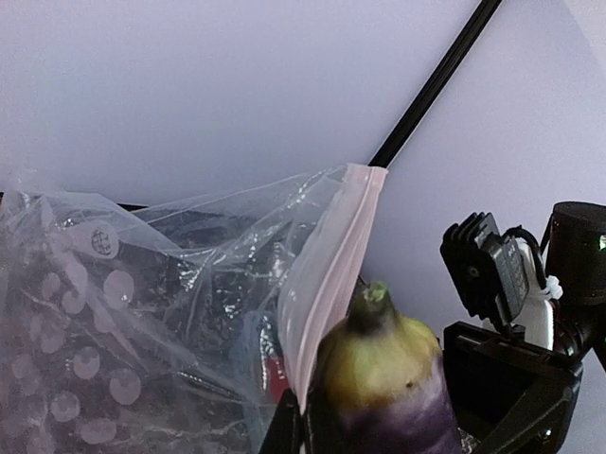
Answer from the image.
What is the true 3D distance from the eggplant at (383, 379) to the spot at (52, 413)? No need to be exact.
Roughly 32 cm
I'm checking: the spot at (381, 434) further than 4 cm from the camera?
Yep
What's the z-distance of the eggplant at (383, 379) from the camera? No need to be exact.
Roughly 8 cm
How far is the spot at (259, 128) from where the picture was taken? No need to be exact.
Roughly 56 cm
